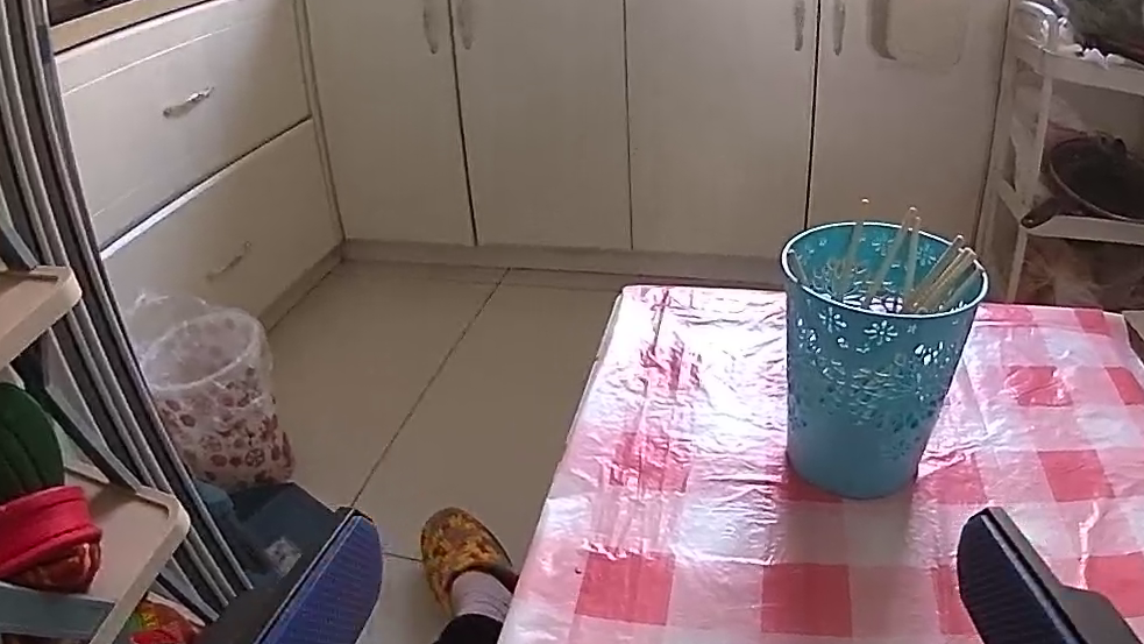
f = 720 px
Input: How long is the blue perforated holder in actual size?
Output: approx. 19.3 cm
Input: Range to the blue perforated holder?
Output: approx. 40.9 cm
